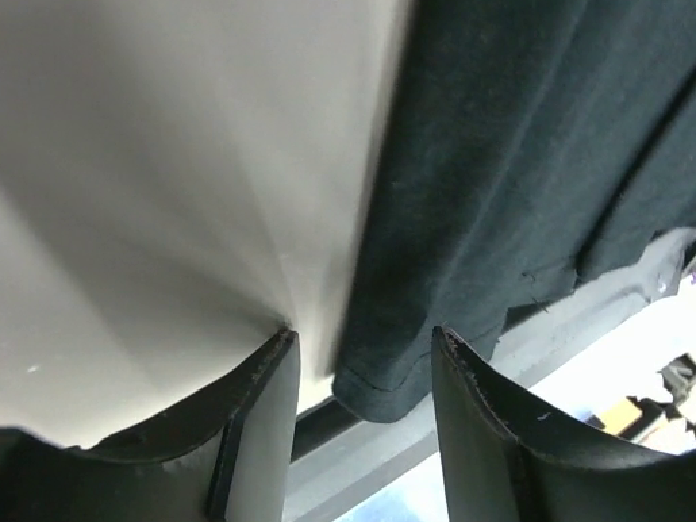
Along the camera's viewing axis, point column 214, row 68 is 8.2 centimeters out.
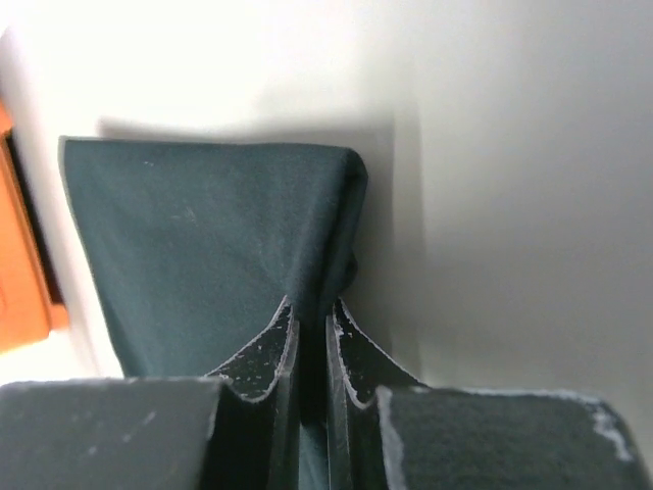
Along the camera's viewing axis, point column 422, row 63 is 10.3 centimeters out.
